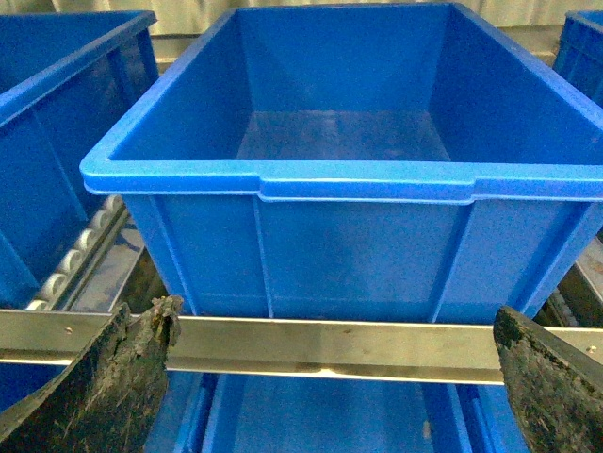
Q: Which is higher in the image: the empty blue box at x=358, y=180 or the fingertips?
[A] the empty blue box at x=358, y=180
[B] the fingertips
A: A
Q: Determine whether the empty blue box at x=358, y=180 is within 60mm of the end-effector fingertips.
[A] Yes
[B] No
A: B
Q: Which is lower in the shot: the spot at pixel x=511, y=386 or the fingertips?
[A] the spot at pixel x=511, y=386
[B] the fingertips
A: A
